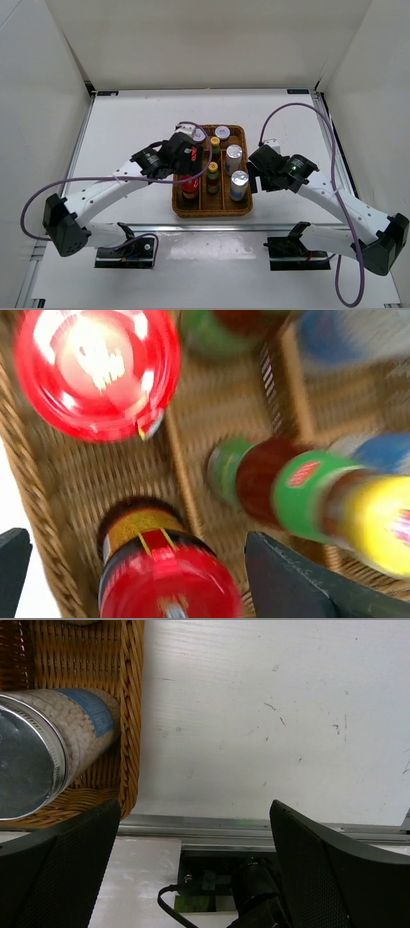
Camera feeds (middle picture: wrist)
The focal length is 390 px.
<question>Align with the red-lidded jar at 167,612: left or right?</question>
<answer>Right</answer>
